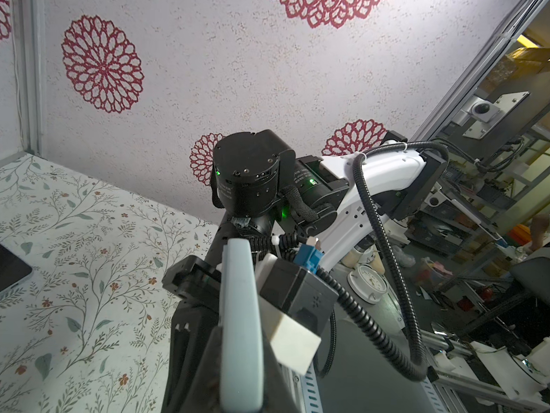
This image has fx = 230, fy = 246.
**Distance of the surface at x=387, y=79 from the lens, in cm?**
about 65.5cm

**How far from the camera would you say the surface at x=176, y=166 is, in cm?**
about 70.3cm

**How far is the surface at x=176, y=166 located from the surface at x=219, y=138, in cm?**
about 16.5cm

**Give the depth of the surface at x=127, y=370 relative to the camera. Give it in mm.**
about 346mm

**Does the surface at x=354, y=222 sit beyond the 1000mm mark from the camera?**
no

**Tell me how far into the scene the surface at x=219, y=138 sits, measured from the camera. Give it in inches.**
about 26.6in

